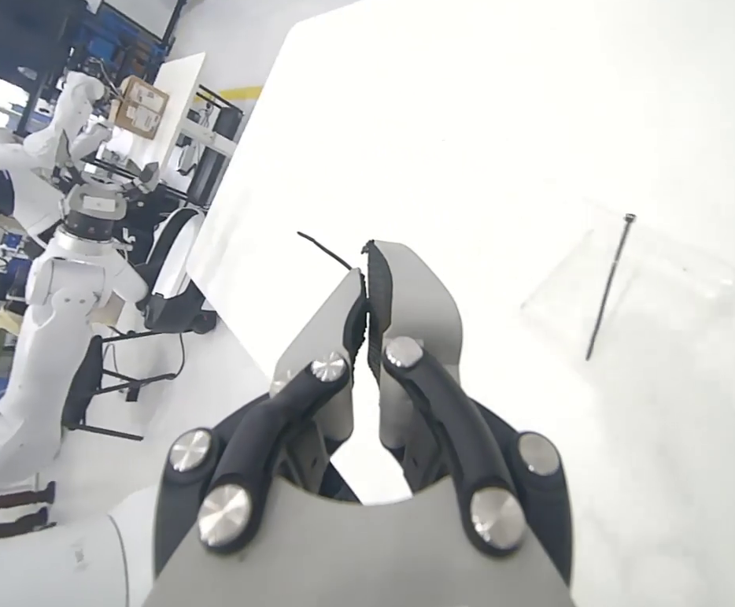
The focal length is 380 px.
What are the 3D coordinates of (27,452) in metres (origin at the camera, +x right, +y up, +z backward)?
(-0.566, -0.244, -0.622)

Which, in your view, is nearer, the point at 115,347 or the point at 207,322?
the point at 207,322

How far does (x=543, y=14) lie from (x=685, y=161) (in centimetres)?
20.3

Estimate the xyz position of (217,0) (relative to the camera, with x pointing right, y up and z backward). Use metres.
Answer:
(-1.539, 3.166, -3.409)

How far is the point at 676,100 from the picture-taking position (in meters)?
0.233

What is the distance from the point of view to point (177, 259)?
190.9 centimetres

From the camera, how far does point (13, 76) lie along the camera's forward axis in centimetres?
346.2

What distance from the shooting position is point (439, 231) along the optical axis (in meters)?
0.353

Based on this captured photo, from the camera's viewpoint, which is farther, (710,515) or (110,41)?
(110,41)

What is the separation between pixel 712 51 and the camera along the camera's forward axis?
0.222 meters

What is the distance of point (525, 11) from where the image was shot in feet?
1.059

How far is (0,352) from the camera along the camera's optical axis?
3.904 m

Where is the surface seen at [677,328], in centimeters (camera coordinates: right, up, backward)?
(19.4, -1.4, -21.8)

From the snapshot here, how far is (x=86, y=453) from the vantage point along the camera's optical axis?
3.666 metres

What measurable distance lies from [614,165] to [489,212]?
99mm

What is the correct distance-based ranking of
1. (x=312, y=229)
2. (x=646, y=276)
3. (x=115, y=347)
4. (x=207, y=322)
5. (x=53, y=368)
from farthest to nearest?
1. (x=115, y=347)
2. (x=207, y=322)
3. (x=53, y=368)
4. (x=312, y=229)
5. (x=646, y=276)

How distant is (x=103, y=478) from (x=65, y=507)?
1159 mm

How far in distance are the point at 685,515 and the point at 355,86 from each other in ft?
1.832

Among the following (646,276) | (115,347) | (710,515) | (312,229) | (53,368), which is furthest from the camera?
(115,347)

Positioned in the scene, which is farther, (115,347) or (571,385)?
(115,347)

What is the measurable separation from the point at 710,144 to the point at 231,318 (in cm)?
60.4

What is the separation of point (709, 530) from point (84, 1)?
568.4 cm

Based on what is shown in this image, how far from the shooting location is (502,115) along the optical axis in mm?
324
